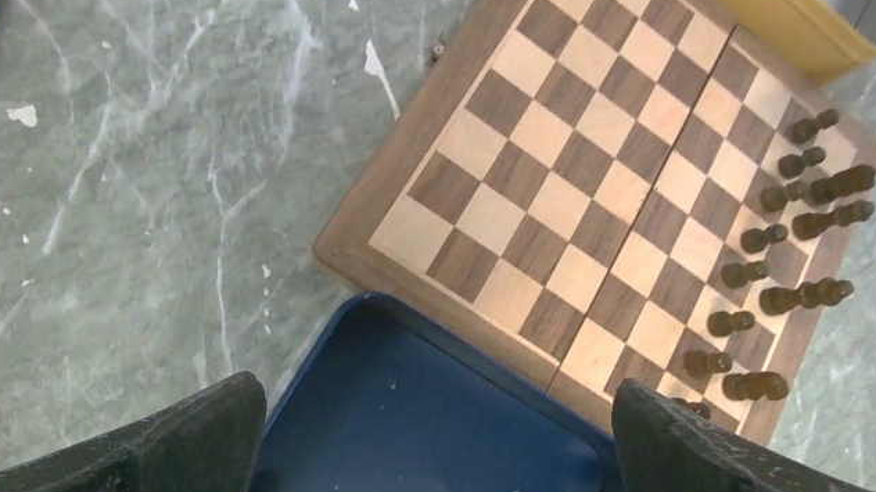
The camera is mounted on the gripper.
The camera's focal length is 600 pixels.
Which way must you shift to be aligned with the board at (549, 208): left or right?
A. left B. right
B

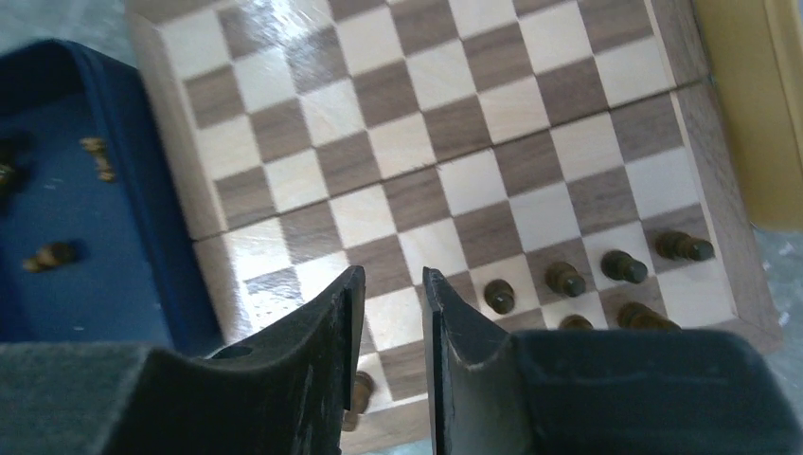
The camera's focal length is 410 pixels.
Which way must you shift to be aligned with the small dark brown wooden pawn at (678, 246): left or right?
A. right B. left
A

